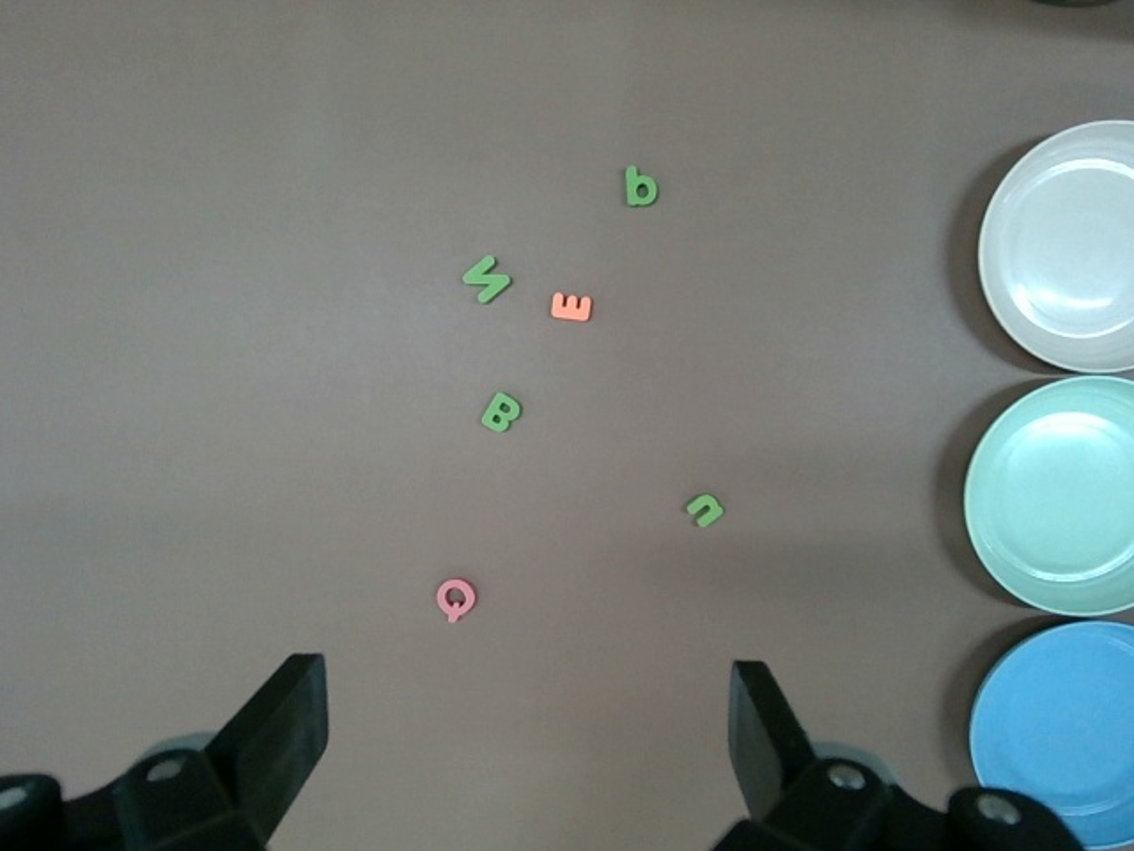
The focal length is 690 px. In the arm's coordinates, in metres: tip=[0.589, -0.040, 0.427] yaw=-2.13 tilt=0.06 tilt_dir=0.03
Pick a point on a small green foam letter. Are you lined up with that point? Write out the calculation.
Small green foam letter: pixel (706, 509)
Spot straight below the gripper: (579, 487)
Offset right in the image ≈ 0.108 m
Offset up in the image ≈ -0.021 m
Image right, in the arm's axes = (cos(yaw), sin(yaw)) = (cos(-2.13), sin(-2.13)) = (-0.531, -0.848)
Image up, in the arm's axes = (-sin(yaw), cos(yaw)) = (0.848, -0.531)
Move = offset right × image right + offset up × image up = 0.108 × (-0.531, -0.848) + (-0.021) × (0.848, -0.531) = (-0.075, -0.080) m
New position = tip + move = (0.589, -0.040) + (-0.075, -0.080) = (0.514, -0.120) m
Length of the move = √((-0.075)² + (-0.080)²) = 0.110 m
Lined up (within 0.02 m)? 0.110 ≥ 0.02, so no
